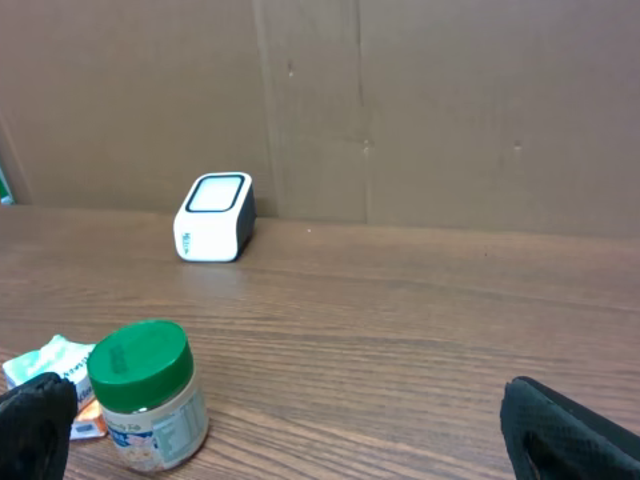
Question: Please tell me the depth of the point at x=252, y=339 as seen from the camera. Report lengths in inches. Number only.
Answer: 16.5

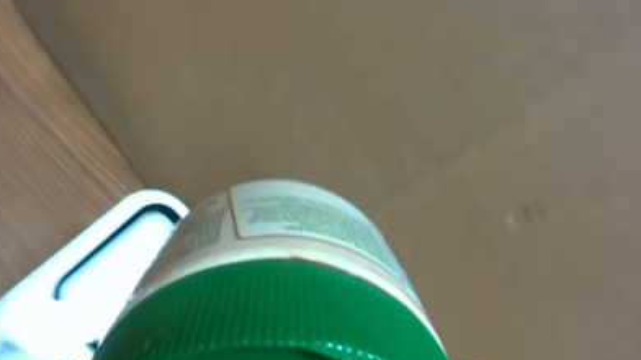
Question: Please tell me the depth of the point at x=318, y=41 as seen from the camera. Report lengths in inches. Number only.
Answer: 11.8

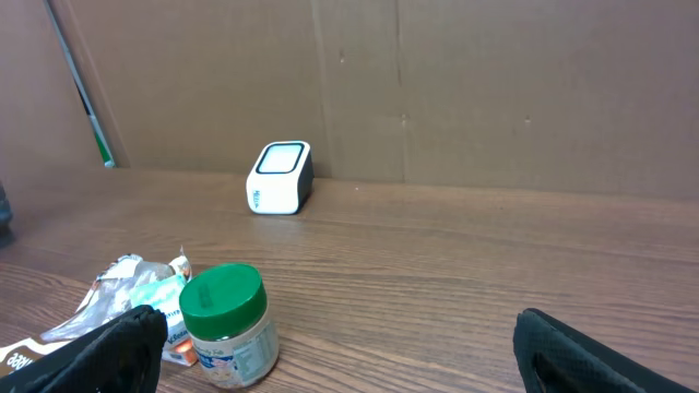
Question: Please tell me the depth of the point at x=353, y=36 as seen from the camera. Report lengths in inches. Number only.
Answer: 22.7

